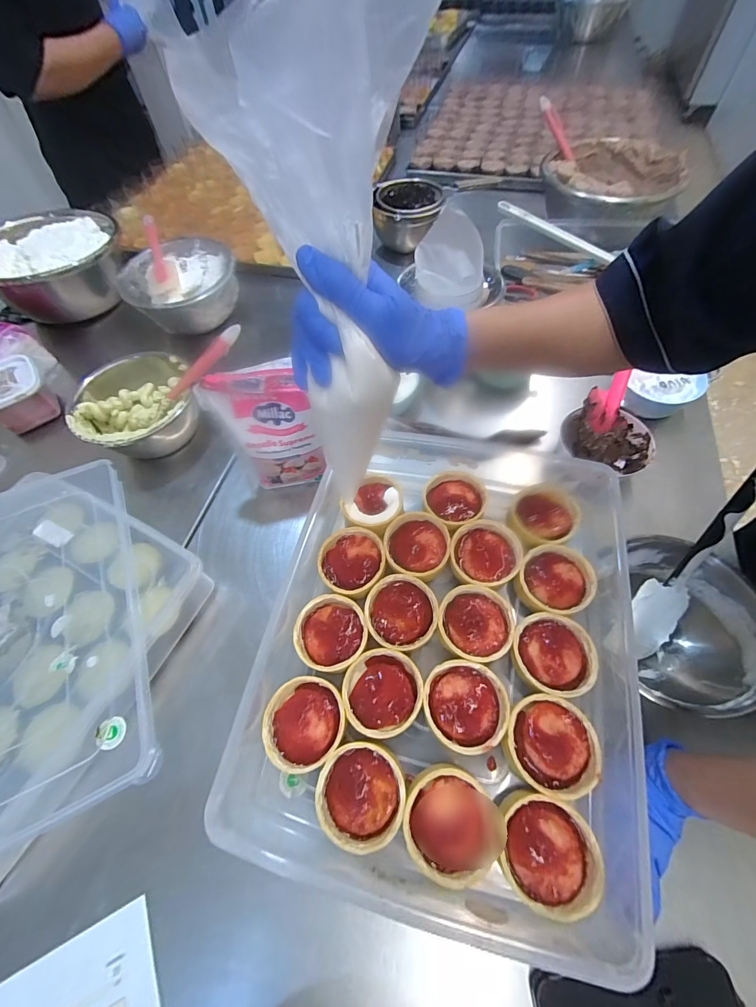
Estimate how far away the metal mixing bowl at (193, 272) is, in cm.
67.9
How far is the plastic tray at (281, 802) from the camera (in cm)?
33.8
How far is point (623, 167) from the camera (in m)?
0.733
